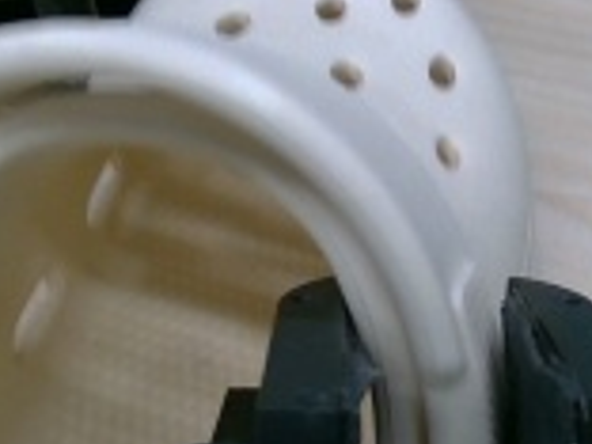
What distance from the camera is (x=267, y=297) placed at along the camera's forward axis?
0.648ft

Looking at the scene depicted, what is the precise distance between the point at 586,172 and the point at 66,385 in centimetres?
15.3

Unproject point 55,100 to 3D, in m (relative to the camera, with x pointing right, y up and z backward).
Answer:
(-0.027, 0.014, -0.097)

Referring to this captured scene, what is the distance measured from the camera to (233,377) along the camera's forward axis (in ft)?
0.616

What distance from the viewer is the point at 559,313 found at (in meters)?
0.093

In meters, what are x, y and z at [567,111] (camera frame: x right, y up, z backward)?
(0.084, 0.034, -0.253)

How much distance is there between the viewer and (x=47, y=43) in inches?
3.59

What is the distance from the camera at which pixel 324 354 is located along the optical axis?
0.085 meters

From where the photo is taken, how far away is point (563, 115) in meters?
0.251

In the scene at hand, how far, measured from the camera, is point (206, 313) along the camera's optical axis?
0.645 feet

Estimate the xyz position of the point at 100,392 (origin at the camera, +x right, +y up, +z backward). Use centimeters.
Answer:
(-4.3, -3.8, -18.4)

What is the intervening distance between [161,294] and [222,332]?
0.017 m

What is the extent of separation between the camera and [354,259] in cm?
9.2

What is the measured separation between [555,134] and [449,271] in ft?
0.549

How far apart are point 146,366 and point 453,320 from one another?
0.114m

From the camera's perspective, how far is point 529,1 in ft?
0.948
